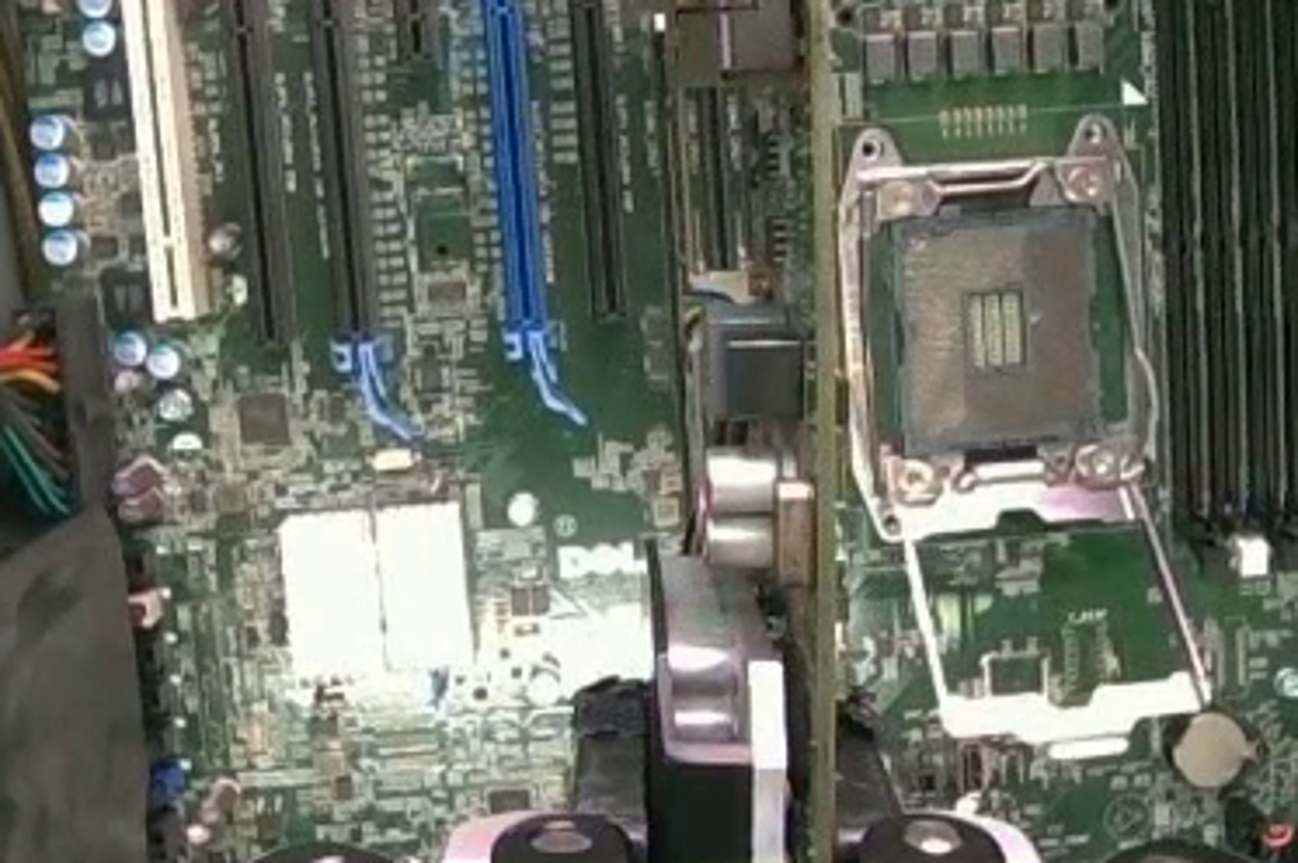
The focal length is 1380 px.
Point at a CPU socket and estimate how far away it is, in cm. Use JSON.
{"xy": [993, 276], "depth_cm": 33.6}
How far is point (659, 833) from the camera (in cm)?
11.6
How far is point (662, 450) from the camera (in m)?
0.34
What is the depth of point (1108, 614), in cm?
34.8
